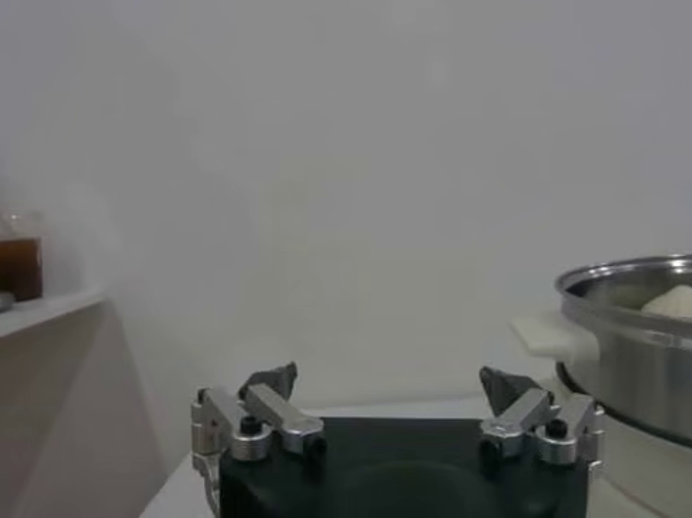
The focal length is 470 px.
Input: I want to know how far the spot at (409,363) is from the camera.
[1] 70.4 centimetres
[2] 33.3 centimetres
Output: 1
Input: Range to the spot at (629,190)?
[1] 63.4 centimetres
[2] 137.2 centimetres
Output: 1
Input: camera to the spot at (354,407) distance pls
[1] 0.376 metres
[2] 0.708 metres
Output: 2
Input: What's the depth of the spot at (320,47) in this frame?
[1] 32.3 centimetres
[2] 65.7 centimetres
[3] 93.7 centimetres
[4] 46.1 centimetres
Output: 2
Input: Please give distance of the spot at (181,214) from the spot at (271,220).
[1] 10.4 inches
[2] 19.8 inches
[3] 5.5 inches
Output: 3
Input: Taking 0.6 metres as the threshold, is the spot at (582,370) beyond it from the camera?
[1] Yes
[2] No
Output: 2
